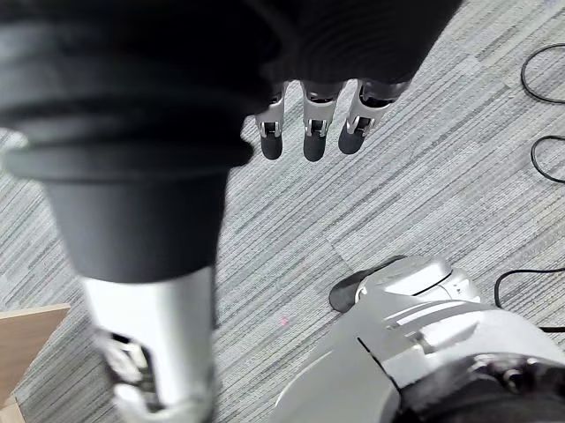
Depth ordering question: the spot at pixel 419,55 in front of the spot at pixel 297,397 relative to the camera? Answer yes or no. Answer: yes
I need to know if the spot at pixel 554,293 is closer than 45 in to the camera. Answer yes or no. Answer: yes
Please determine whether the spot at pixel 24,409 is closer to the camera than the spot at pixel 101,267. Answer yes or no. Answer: no
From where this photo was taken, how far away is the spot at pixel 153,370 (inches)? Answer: 2.8
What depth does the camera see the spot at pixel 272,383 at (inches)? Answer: 24.2
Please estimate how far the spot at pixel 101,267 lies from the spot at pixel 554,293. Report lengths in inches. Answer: 29.6
